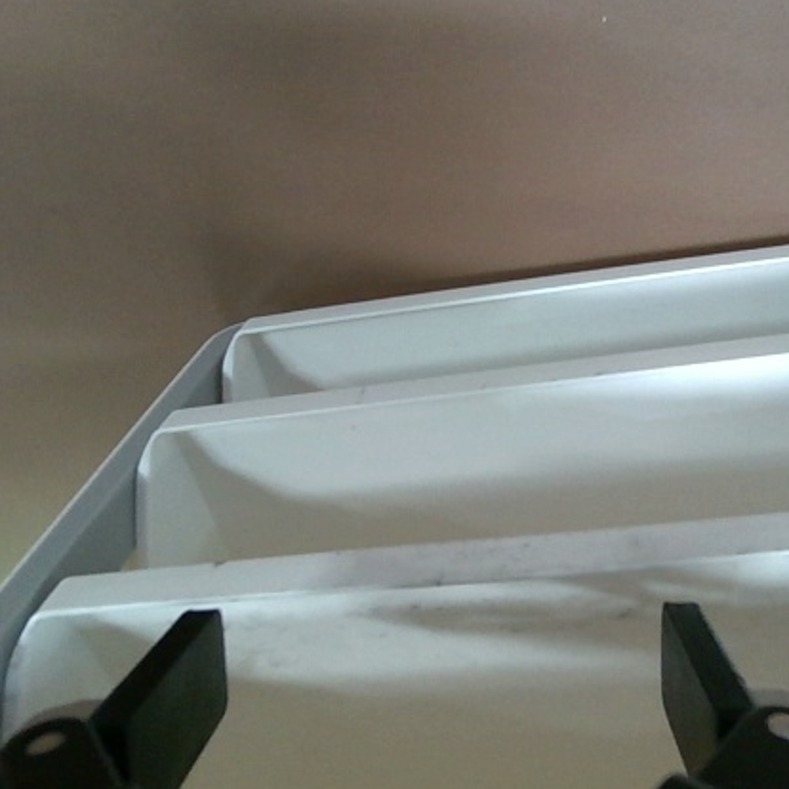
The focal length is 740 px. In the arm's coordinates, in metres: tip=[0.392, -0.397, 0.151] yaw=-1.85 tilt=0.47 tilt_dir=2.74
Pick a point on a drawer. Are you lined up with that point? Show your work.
Drawer: at (599, 612)
Spot straight below the gripper: (445, 621)
Offset right in the image ~ 0.034 m
Offset up in the image ~ 0.005 m
Image right, in the arm's axes = (cos(yaw), sin(yaw)) = (cos(-1.85), sin(-1.85)) = (-0.276, -0.961)
Image up, in the arm's axes = (-sin(yaw), cos(yaw)) = (0.961, -0.276)
Move = offset right * image right + offset up * image up = 0.034 * (-0.276, -0.961) + 0.005 * (0.961, -0.276) = (-0.005, -0.034) m
Target = tip + move = (0.392, -0.397) + (-0.005, -0.034) = (0.387, -0.431) m
Distance to move = sqrt((-0.005)**2 + (-0.034)**2) = 0.034 m
Lined up (within 0.02 m)? 0.034 >= 0.02, so no
